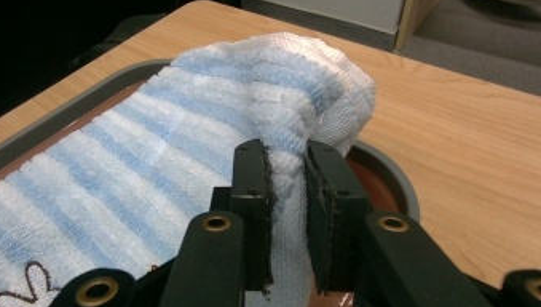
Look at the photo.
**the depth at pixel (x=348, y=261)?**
3.1 in

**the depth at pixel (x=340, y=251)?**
3.1 in

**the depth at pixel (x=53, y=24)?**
46.7 in

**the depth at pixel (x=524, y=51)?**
50.6 in

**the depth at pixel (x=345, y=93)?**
5.4 in

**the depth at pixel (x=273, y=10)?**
59.0 in

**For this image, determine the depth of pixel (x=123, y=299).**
2.1 in

